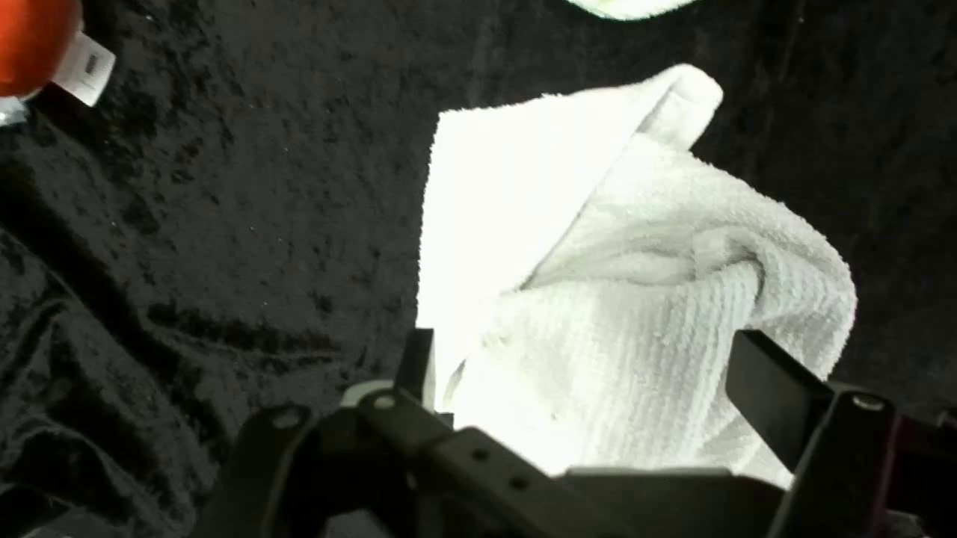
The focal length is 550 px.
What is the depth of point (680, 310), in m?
0.208
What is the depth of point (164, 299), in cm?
32.3
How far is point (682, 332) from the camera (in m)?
0.210
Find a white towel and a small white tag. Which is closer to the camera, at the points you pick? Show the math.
White towel: at (609, 255), depth ~ 24.0 cm
Small white tag: at (81, 77), depth ~ 30.6 cm
Compare the depths: 24.0 < 30.6
Closer: white towel
